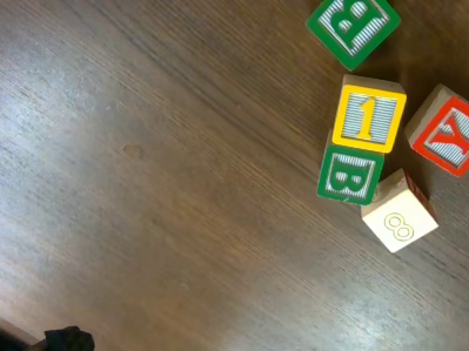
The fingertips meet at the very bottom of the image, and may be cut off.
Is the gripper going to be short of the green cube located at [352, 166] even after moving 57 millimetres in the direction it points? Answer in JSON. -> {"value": true}
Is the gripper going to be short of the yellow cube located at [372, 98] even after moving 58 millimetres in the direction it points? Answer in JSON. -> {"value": true}
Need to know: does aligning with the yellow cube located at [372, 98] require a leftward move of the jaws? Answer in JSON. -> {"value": false}
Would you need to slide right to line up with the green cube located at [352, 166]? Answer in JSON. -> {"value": true}
